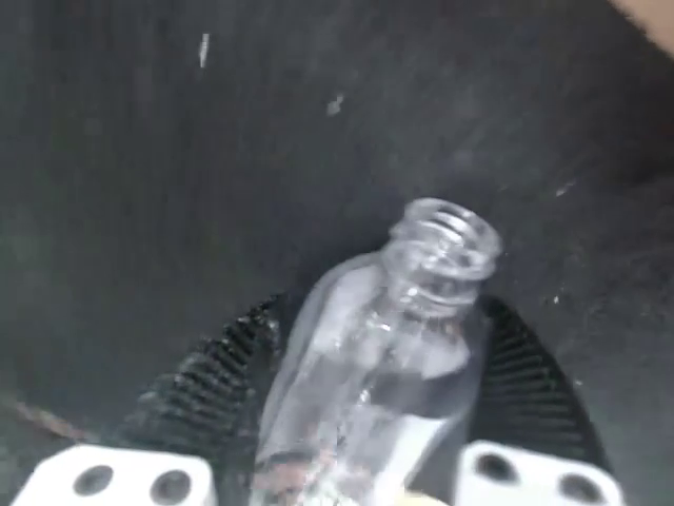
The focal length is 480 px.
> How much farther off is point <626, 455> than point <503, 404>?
6.9cm.
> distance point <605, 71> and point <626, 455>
13.2cm.
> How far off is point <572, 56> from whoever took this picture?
9.5cm.
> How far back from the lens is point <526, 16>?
9.1cm.
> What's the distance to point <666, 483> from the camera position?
17.2cm.
